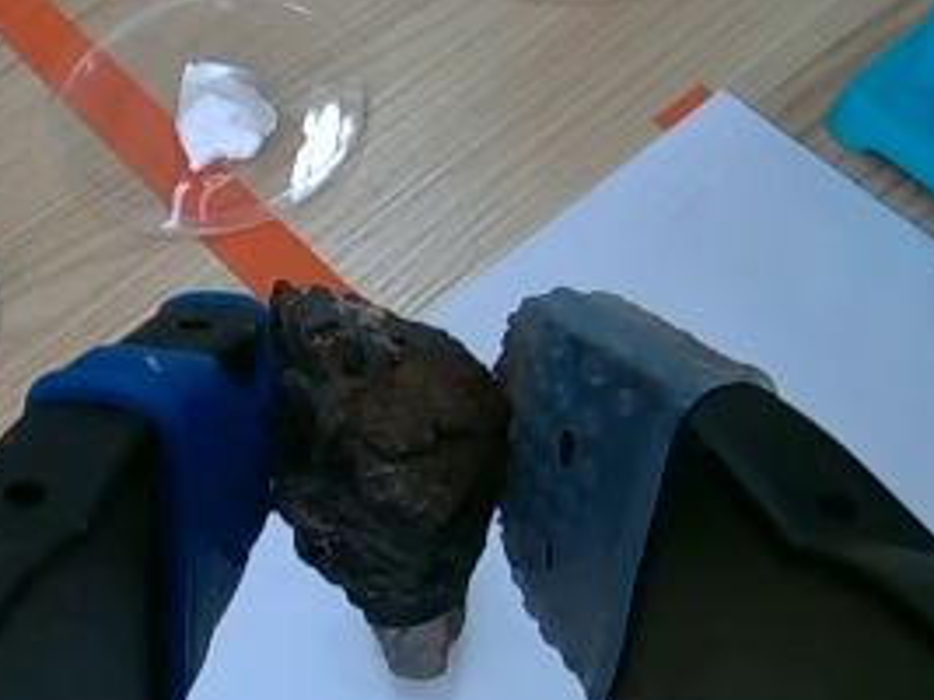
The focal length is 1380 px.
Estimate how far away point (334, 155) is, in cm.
38.2
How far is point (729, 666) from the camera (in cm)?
10.8
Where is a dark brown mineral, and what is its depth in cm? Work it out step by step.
Position in the image: (379, 456)
Endpoints: (274, 482), (505, 478)
Size in pixels = √((505 − 274)² + (482 − 478)²) = 231 px
Physical size ≈ 2.5 cm
Distance from the camera = focal length × physical size ÷ size in pixels = 1380 × 2.5 ÷ 231 = 14.9 cm
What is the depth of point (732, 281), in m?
0.344
